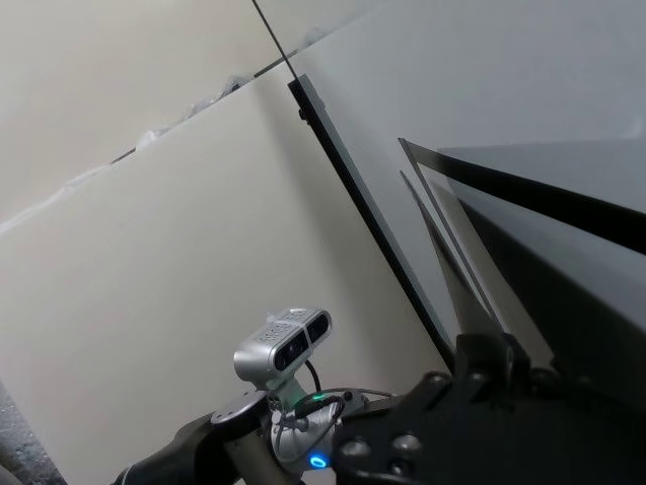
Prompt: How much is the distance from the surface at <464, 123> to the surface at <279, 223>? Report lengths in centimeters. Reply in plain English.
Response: In the real scene, the surface at <464, 123> and the surface at <279, 223> are separated by 85.2cm, point to point.

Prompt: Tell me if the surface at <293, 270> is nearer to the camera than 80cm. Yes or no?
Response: no

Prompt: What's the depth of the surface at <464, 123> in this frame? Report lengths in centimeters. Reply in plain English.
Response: The range from the camera to the surface at <464, 123> is 26.6cm.

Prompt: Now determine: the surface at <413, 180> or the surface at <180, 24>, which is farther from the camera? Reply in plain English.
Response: Comparing the surface at <180, 24> and the surface at <413, 180>, the more distant object is the surface at <180, 24>.

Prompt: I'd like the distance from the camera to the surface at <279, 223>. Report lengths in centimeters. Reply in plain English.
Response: The photo places the surface at <279, 223> at a depth of 110.7cm.

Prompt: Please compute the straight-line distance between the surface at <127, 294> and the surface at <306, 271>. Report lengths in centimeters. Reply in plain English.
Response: In the real scene, the surface at <127, 294> and the surface at <306, 271> are separated by 32.6cm, point to point.

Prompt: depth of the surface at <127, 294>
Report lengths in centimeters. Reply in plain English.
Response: Judging by eye, the surface at <127, 294> is 111.6cm from the camera.

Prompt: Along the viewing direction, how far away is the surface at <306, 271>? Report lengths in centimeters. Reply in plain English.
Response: From the lens, the surface at <306, 271> is about 112.0cm away.

